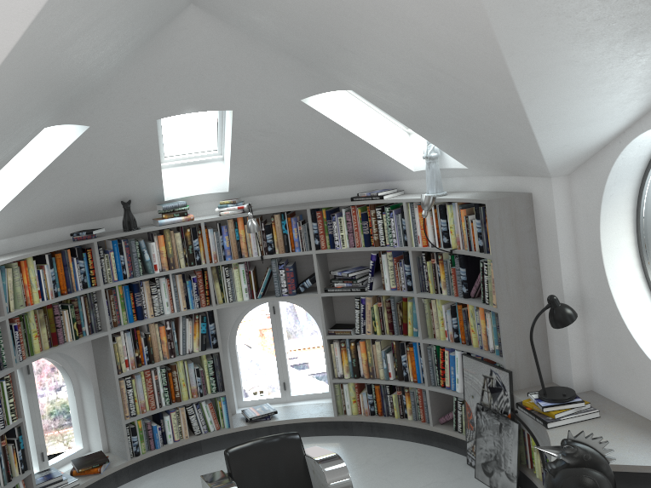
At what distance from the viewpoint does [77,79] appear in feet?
12.6

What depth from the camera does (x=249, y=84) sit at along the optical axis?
5.32m

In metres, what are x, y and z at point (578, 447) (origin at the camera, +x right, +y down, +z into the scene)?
(1.21, 0.97, 3.73)

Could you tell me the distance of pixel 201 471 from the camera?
6.40 metres

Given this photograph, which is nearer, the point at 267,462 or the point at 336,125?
the point at 267,462

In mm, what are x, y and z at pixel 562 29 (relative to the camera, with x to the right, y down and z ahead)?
(941, -852, 2987)

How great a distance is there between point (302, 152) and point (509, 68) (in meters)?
3.12

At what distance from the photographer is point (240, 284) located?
672 cm

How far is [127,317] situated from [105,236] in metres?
0.73

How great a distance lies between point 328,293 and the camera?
6.57m

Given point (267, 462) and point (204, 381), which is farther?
point (204, 381)

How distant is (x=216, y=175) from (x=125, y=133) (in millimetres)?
1347

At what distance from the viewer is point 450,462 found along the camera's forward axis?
19.7ft

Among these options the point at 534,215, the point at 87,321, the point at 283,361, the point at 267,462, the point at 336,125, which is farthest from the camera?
the point at 283,361

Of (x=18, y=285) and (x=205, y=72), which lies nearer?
(x=205, y=72)

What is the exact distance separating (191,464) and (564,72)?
15.4 ft

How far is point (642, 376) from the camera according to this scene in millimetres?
4685

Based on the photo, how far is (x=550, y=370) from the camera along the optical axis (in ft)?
18.0

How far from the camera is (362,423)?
263 inches

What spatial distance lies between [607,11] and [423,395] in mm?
4077

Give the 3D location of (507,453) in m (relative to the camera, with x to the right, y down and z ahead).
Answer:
(1.25, 1.44, 5.36)

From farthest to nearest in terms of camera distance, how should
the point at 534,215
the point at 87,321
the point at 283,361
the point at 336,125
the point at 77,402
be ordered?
the point at 283,361 → the point at 77,402 → the point at 87,321 → the point at 336,125 → the point at 534,215

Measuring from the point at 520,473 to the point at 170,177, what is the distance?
368 centimetres
